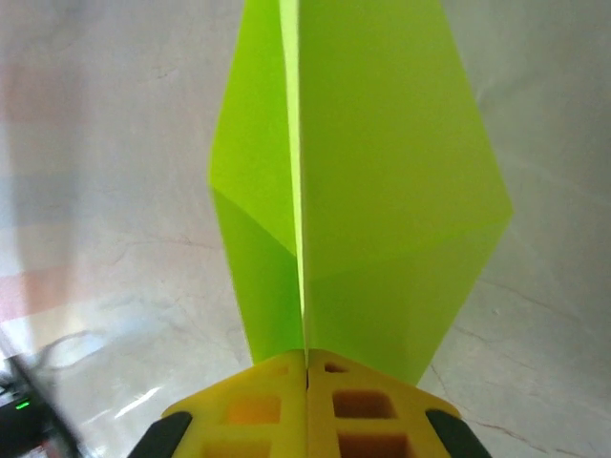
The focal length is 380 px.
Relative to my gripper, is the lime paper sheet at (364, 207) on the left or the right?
Hmm, right.
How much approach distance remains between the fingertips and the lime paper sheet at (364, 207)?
0.040 metres in the pointing direction.
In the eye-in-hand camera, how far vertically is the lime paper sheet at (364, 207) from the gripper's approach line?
The lime paper sheet at (364, 207) is 0.027 metres up.
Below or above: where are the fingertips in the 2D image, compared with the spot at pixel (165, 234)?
In the 2D image, the fingertips are below the spot at pixel (165, 234).
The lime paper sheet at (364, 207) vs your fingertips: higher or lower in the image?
In the image, the lime paper sheet at (364, 207) appears higher than the fingertips.
